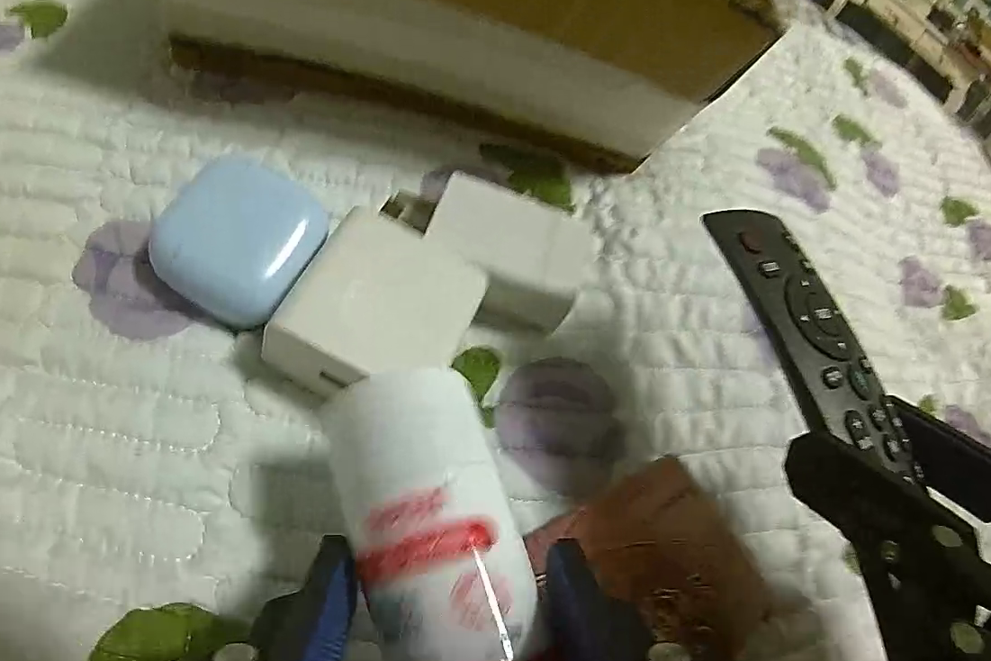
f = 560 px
1. To push the white charger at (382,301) away from the brown packet at (658,545), which side of the white charger does my hand go on, left or right, from the camera's view?
1: left 2: right
2
2. Imagine looking back at the camera from the far side of the scene. Would the white charger be on your right or left compared to the remote?
1: right 2: left
1
3. From the middle of the image, which direction, right or left, should a sideways sweep go so that it reaches the border having never met the remote?
1: right 2: left
2
4. If the pale blue case at (238,232) swapped spots with whatever lies at the centre of the frame, would the pale blue case at (238,232) head right or left?
1: left 2: right
2
5. If the pale blue case at (238,232) swapped spots with whatever lies at the centre of the frame, would the pale blue case at (238,232) head right or left?
1: left 2: right
2
